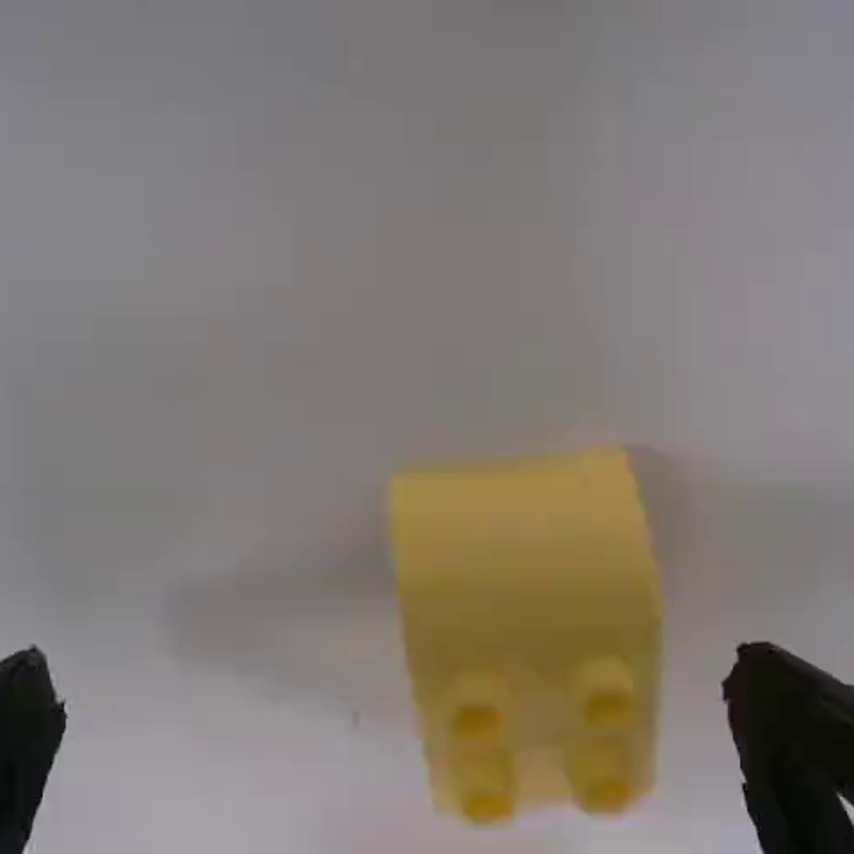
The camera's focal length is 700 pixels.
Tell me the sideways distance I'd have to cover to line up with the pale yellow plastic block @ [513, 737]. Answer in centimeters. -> Right 1.4 centimeters.
